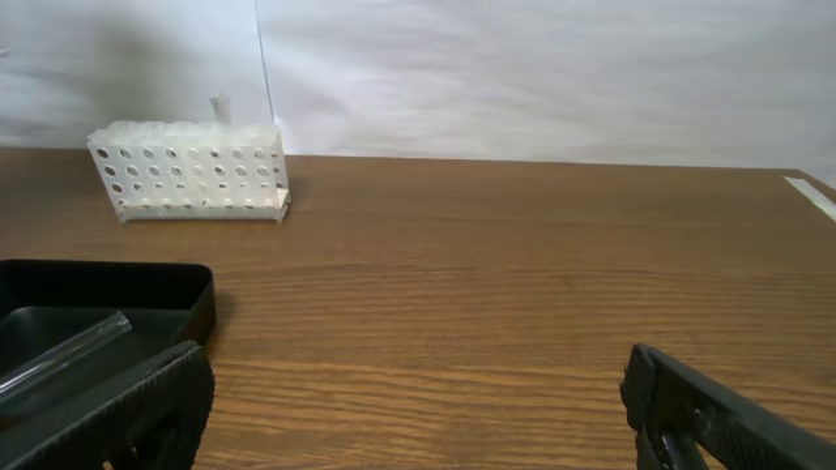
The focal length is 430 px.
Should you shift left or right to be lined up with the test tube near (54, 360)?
Left.
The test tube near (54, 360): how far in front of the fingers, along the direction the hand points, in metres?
0.111 m along the approach axis.
